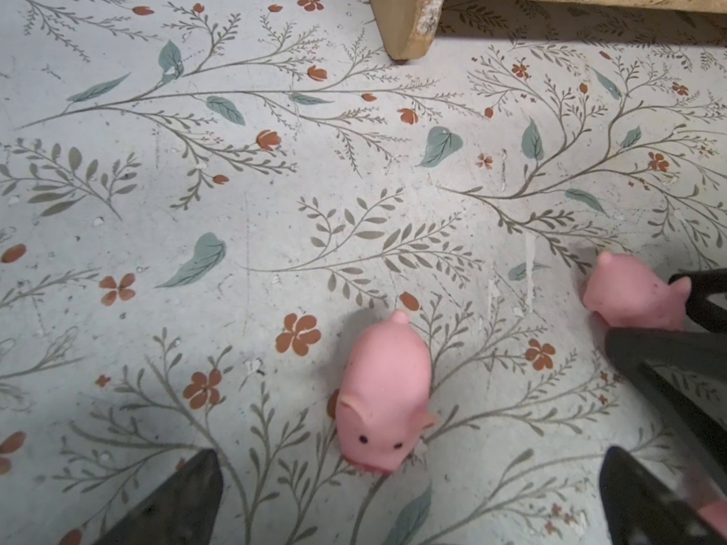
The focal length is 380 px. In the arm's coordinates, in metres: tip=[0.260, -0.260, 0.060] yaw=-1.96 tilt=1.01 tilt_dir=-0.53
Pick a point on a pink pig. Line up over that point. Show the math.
Pink pig: pixel (381, 416)
Spot straight below the gripper: (382, 478)
Error right in the picture ≈ -0.002 m
Error up in the picture ≈ 0.016 m
Picture right, in the arm's axes = (cos(yaw), sin(yaw)) = (cos(-1.96), sin(-1.96)) = (-0.379, -0.925)
Picture up, in the arm's axes = (-sin(yaw), cos(yaw)) = (0.925, -0.379)
Move = error right · picture right + error up · picture up = -0.002 · (-0.379, -0.925) + 0.016 · (0.925, -0.379) = (0.016, -0.004) m
New position = tip + move = (0.260, -0.260) + (0.016, -0.004) = (0.276, -0.264) m
Distance to move = √(0.016² + (-0.004)²) = 0.016 m
Lined up before moving (within 0.02 m)? 0.016 < 0.02, so yes
